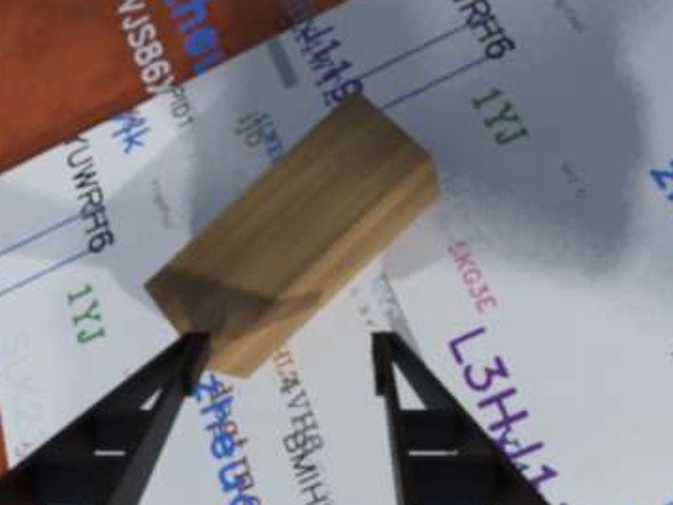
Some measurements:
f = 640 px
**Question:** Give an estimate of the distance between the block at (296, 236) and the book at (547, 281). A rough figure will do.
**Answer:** Measured in 3D, the distance from the block at (296, 236) to the book at (547, 281) is 55 millimeters.

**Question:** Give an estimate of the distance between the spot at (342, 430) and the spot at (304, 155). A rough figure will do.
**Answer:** Measured in 3D, the distance from the spot at (342, 430) to the spot at (304, 155) is 60 millimeters.

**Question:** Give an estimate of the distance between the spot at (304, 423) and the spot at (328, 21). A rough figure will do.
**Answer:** Measured in 3D, the distance from the spot at (304, 423) to the spot at (328, 21) is 104 millimeters.

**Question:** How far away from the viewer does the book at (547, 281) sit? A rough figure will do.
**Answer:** The image puts the book at (547, 281) at a depth of 139 millimeters.

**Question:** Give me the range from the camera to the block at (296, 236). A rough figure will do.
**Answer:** The distance between the camera and the block at (296, 236) comes out to 129 millimeters.

